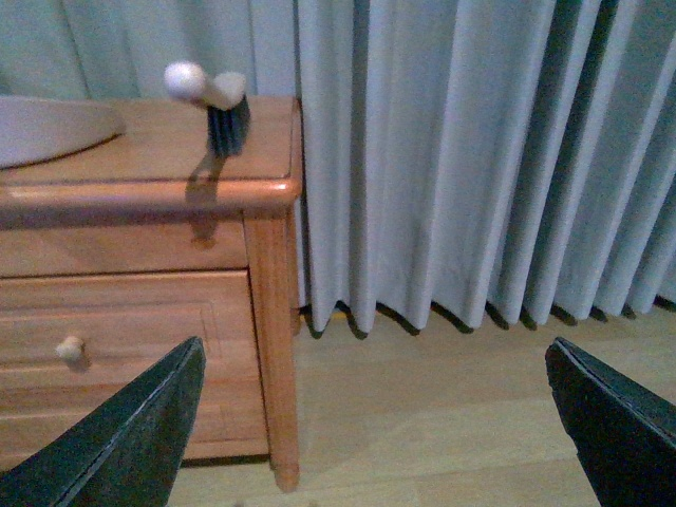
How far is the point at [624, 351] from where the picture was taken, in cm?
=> 93.5 centimeters
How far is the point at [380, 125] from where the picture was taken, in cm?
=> 70.6 centimeters
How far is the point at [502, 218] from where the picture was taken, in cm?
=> 81.1 centimeters
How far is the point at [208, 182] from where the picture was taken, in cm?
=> 36.6 centimeters
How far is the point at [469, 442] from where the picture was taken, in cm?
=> 72.8 centimeters
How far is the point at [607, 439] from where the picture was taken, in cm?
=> 8.1 centimeters
